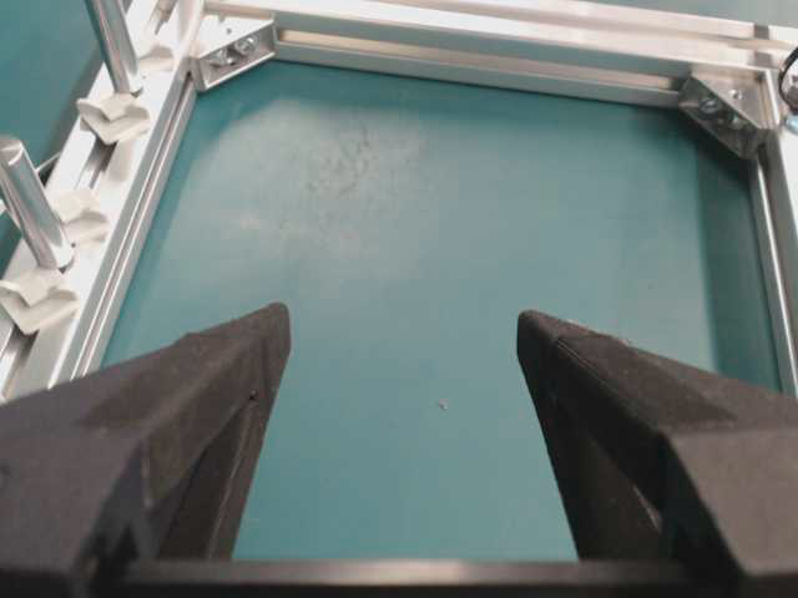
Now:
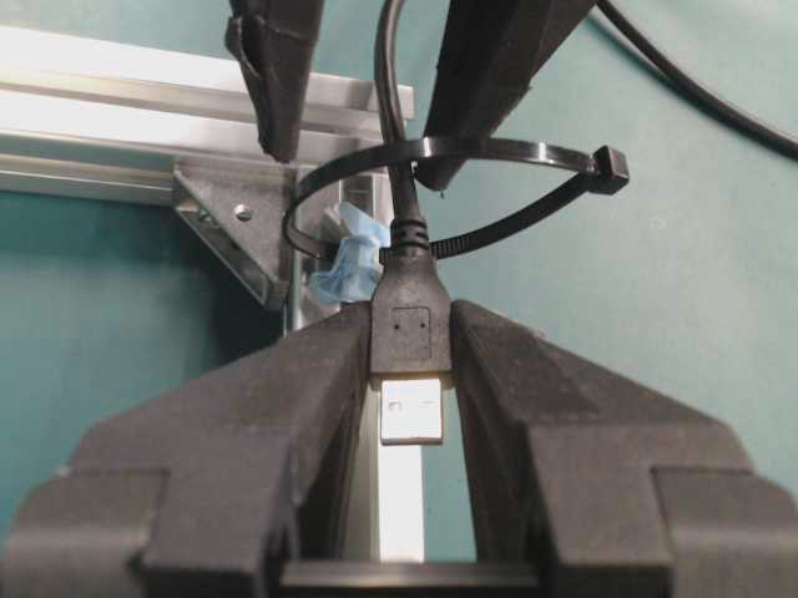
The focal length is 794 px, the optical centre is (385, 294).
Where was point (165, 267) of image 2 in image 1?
[674, 138]
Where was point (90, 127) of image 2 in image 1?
[649, 48]
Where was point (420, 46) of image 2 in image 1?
out of view
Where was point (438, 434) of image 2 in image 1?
out of view
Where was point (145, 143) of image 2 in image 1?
[680, 56]
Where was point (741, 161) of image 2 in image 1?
out of view
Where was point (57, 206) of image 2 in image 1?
[608, 106]
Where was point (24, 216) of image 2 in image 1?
[591, 110]
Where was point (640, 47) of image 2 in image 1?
out of view
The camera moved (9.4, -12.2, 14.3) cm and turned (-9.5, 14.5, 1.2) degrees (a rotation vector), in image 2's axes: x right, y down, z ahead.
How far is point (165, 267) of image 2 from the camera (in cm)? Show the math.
In image 1: (674, 138)
Lens distortion: small
With the camera's turn undone = (674, 138) rotated by (9.5, -14.5, -1.2) degrees = (465, 4)
Shift in x = 465 - 165 = 300 px
Pixels from centre = 465 - 385 = 80 px
Depth = (focal length × move right - pixels from centre × move ahead) / shift = (794 × 9.4 - 80 × 14.3) / 300 = (7463.6 - 1144) / 300 = 6319.6 / 300 = 21.1 cm
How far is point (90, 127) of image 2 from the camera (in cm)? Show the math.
In image 1: (649, 48)
Lens distortion: small
With the camera's turn undone = (649, 48) rotated by (9.5, -14.5, -1.2) degrees = (442, -93)
Shift in x = 442 - 90 = 352 px
Pixels from centre = 442 - 385 = 57 px
Depth = (focal length × move right - pixels from centre × move ahead) / shift = (794 × 9.4 - 57 × 14.3) / 352 = (7463.6 - 815.1) / 352 = 6648.5 / 352 = 18.9 cm
